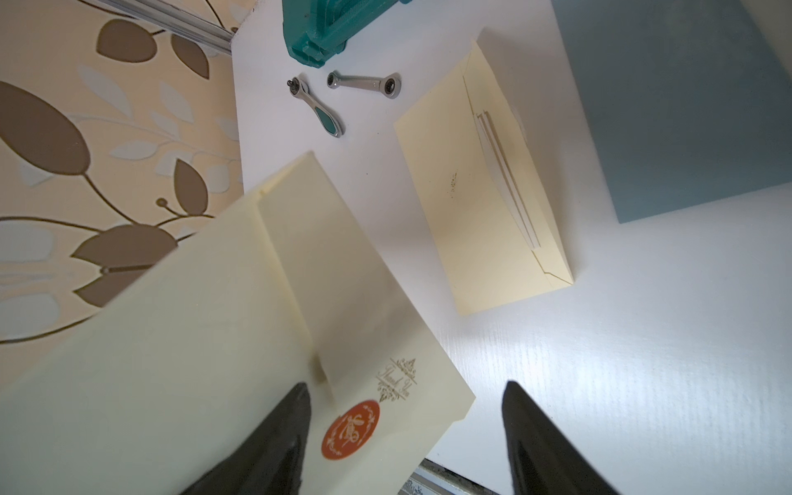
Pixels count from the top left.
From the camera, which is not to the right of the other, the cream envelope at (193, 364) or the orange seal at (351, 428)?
The cream envelope.

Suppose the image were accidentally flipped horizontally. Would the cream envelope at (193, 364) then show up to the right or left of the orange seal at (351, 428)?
Right.

